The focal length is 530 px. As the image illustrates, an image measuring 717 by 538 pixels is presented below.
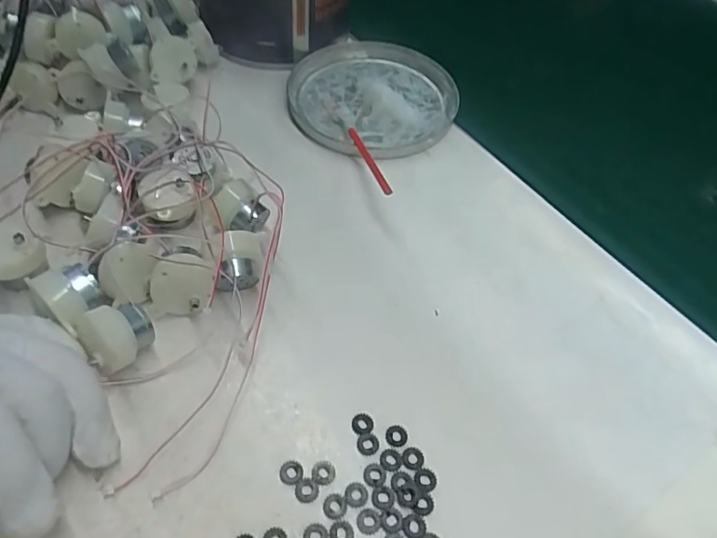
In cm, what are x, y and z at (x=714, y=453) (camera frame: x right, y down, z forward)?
(17.9, 9.3, 26.6)

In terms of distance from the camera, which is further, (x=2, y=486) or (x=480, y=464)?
(x=480, y=464)

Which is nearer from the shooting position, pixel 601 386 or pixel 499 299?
pixel 601 386

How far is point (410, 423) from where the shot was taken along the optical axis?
0.866 feet

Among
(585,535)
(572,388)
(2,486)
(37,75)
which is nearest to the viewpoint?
(2,486)

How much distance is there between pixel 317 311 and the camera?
29.4 centimetres

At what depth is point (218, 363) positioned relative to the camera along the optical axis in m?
0.275

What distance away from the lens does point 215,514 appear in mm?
233

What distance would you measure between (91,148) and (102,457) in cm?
17.8

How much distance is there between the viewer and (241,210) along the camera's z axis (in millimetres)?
309

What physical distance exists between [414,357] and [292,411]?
71 millimetres

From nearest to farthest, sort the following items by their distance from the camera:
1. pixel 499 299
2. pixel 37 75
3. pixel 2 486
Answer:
pixel 2 486, pixel 499 299, pixel 37 75

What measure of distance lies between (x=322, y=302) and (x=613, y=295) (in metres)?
0.177

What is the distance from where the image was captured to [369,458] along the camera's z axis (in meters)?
0.253

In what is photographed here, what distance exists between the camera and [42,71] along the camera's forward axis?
0.357 meters

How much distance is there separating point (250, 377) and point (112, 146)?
0.517ft

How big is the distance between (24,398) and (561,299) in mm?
275

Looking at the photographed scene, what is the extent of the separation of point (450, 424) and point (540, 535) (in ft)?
0.202

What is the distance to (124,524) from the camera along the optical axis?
0.227 m

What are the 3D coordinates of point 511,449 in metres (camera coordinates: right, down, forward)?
(0.075, 0.088, 0.259)

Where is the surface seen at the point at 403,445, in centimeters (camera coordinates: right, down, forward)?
(2.2, 8.6, 25.7)

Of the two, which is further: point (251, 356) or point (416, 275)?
point (416, 275)

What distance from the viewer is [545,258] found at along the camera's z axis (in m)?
0.330
